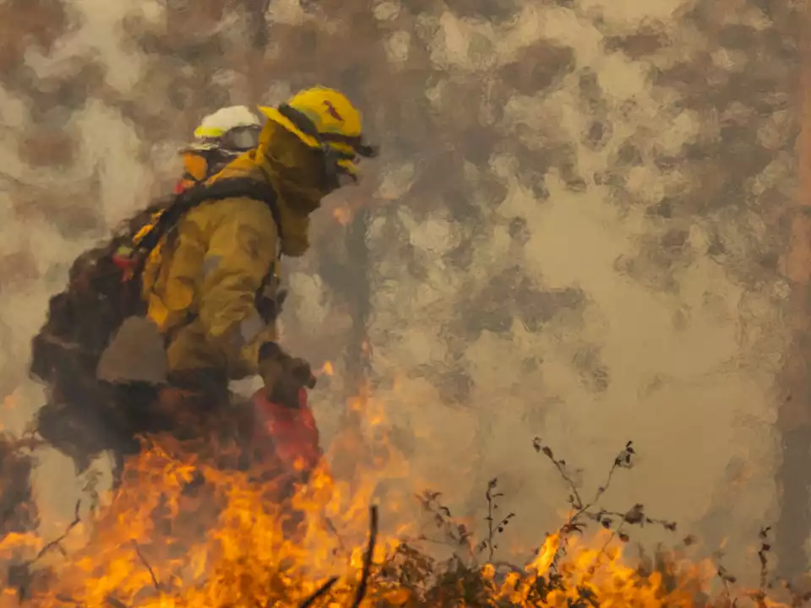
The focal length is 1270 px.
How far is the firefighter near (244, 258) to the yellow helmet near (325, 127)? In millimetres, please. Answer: 414mm
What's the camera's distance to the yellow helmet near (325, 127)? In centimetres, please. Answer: 320.7cm
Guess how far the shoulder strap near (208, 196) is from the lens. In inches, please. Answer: 123.7in
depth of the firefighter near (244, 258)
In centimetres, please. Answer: 307.7cm
